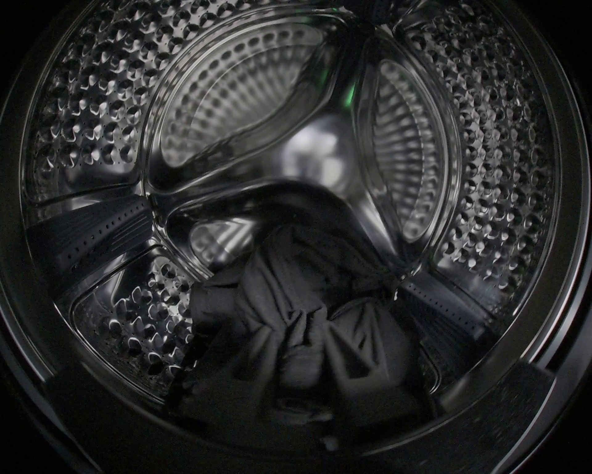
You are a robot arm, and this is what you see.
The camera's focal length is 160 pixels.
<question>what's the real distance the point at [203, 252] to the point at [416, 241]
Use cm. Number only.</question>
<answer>35.4</answer>
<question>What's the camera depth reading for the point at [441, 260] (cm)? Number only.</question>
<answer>19.7</answer>
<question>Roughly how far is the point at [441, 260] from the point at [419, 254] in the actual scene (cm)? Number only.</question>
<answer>4.0</answer>
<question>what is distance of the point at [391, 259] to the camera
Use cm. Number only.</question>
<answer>21.7</answer>
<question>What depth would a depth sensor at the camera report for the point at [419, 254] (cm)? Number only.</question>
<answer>22.3</answer>
